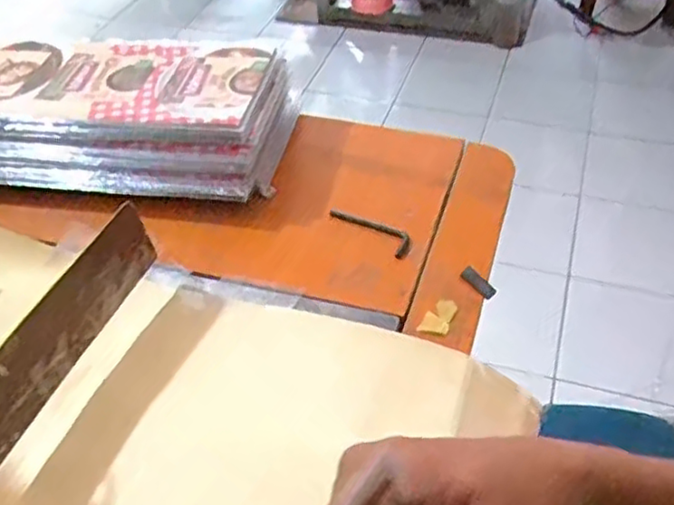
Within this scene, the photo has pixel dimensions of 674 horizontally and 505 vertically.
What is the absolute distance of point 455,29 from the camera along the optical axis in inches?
102.42

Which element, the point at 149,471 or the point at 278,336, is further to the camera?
the point at 278,336

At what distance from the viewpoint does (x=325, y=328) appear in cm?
47.4

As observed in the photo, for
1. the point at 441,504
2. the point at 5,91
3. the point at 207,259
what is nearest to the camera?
the point at 441,504

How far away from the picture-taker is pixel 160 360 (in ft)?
1.505

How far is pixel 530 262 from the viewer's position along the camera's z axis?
61.05 inches

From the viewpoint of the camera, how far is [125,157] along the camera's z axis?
57.3 cm

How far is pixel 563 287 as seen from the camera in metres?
1.562

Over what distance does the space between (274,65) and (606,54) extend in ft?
7.295

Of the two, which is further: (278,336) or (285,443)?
(278,336)

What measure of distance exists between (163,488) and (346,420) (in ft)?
0.383

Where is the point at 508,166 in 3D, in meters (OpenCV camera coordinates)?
(0.155, -0.078, 0.598)

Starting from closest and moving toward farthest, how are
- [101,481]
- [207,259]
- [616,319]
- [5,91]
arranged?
[101,481] < [207,259] < [5,91] < [616,319]

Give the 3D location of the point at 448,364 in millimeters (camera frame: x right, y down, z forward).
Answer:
(76, 77, 456)

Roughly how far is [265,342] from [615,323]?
50.23 inches

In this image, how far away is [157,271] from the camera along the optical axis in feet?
1.741

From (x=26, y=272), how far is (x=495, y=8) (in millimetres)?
2342

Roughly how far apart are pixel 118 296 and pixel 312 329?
13.6 centimetres

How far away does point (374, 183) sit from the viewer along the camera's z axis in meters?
0.582

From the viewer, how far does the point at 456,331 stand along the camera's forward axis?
47.7 cm

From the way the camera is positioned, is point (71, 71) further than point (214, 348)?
Yes

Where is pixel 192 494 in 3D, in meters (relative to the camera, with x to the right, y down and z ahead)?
(-0.084, 0.142, 0.400)

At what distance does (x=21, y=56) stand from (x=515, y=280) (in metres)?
1.221
